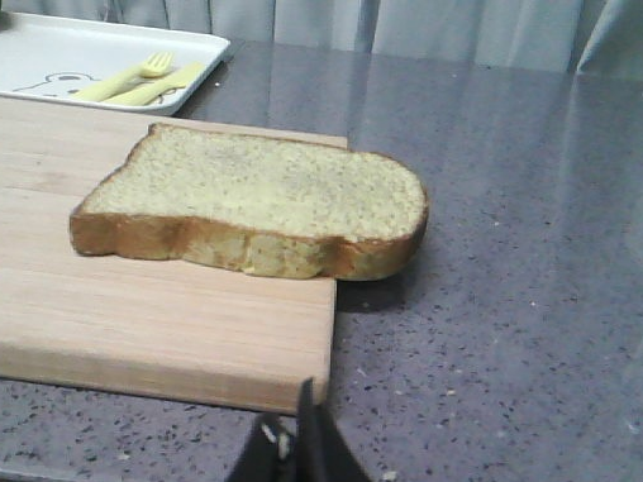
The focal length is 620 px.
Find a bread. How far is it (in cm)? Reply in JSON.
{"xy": [248, 203], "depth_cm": 26.9}
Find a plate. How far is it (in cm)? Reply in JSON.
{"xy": [42, 57], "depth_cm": 56.7}
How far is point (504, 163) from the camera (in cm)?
44.0
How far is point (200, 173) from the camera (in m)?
0.29
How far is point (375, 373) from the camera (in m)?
0.23
